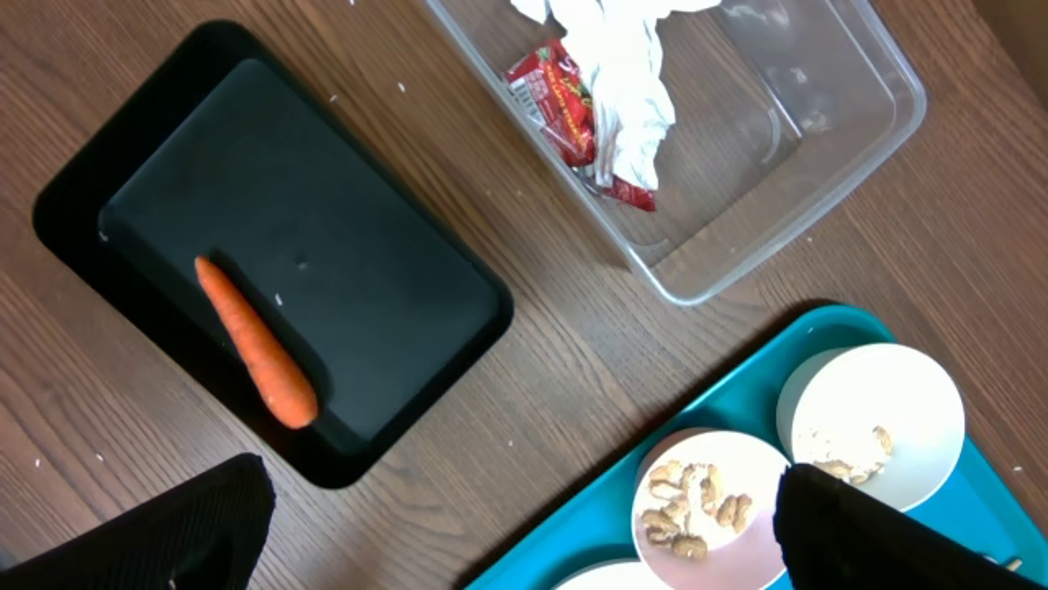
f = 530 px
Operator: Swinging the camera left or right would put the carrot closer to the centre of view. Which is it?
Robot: left
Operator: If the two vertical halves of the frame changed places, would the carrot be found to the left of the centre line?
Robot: no
